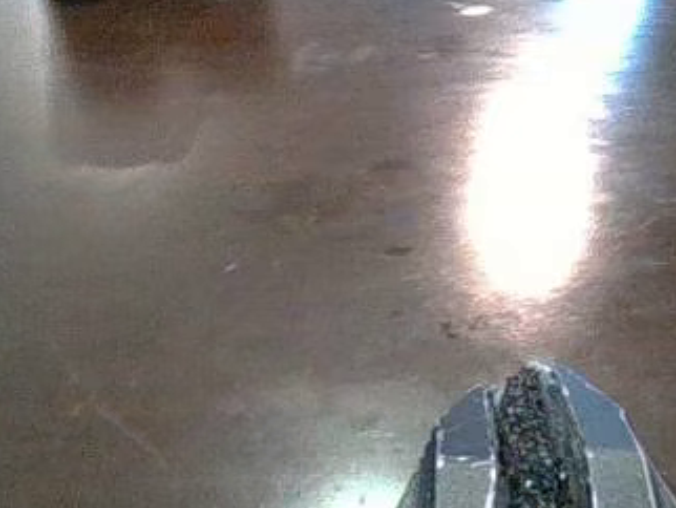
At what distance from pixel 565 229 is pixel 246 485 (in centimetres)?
15.0

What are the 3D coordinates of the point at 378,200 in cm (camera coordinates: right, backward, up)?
(1.6, -32.8, 2.0)

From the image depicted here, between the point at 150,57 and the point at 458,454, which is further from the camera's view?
the point at 150,57

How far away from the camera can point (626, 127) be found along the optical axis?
1.190 ft

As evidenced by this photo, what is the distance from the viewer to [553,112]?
0.379 meters

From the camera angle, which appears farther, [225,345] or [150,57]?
[150,57]

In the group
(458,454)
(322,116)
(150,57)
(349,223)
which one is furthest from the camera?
(150,57)

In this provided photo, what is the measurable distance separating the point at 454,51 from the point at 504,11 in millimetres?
64

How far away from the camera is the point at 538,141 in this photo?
35.8 cm

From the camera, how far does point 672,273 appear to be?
277mm

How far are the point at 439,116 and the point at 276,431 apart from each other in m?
0.195

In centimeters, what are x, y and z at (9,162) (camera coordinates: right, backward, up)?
(-13.4, -37.3, 3.7)

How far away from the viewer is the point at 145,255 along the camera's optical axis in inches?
12.15

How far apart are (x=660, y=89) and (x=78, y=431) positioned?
293mm

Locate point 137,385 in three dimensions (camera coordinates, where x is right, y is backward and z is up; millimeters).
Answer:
(-57, -254, -38)

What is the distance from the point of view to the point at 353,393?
0.244 metres

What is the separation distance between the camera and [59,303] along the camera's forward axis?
0.949ft

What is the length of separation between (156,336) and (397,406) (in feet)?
0.265

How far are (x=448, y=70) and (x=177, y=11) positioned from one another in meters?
0.175

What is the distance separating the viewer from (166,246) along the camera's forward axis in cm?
31.3

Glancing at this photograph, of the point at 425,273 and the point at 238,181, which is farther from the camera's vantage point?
the point at 238,181

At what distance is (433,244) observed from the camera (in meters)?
0.302

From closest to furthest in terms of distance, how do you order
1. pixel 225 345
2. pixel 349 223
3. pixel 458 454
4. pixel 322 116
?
pixel 458 454
pixel 225 345
pixel 349 223
pixel 322 116
